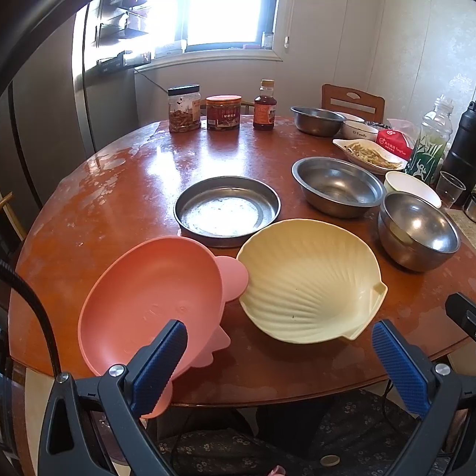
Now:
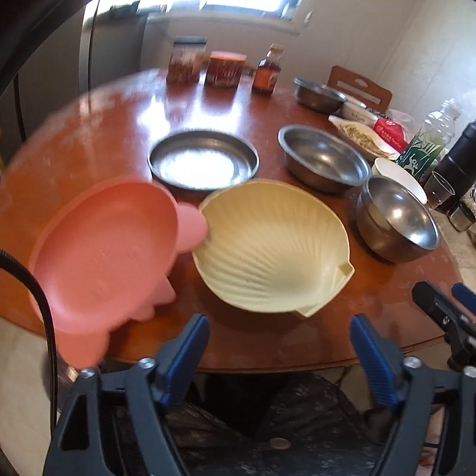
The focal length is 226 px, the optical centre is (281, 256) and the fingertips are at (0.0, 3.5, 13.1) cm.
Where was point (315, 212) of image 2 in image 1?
[342, 240]
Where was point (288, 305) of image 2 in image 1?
[334, 332]
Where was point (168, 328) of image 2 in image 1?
[225, 370]
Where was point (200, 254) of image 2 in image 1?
[245, 299]
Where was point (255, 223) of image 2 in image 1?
[289, 262]
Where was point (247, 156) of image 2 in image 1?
[267, 197]
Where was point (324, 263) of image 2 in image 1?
[360, 287]
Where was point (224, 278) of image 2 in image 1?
[271, 318]
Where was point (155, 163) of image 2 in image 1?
[182, 217]
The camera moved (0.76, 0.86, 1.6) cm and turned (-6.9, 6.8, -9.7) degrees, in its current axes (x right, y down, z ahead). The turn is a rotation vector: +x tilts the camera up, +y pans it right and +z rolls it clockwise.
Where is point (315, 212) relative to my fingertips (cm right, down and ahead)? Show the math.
Match in image 1: (342, 240)
Lens distortion: small
Corrected for the turn = (342, 240) rotated by (6.9, -6.8, 9.7) degrees = (319, 221)
Shift in y = 221 - 212 = 9 px, too small to triangulate
Depth by eye ≈ 24.0 cm
Right of the camera ≈ 3.7 cm
Down from the camera ≈ -4.8 cm
Offset = (right, down, depth) - fingertips = (3.7, -4.8, 24.0) - (0.0, 3.5, 13.1) = (3.7, -8.3, 10.9) cm
Between the fingers? no
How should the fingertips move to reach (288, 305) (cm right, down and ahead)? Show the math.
Match in image 1: (334, 332)
Lens distortion: small
Corrected for the turn = (334, 332) rotated by (6.9, -6.8, 9.7) degrees = (295, 307)
Shift in x = 295 - 288 = 7 px, too small to triangulate
Depth by eye ≈ 17.7 cm
Right of the camera = (x - centre x) · depth / focal length = (288 - 281) · 17.7 / 226 = 0.5 cm
Down from the camera = (y - centre y) · depth / focal length = (305 - 256) · 17.7 / 226 = 3.8 cm
Offset = (right, down, depth) - fingertips = (0.5, 3.8, 17.7) - (0.0, 3.5, 13.1) = (0.5, 0.3, 4.6) cm
Between the fingers? no
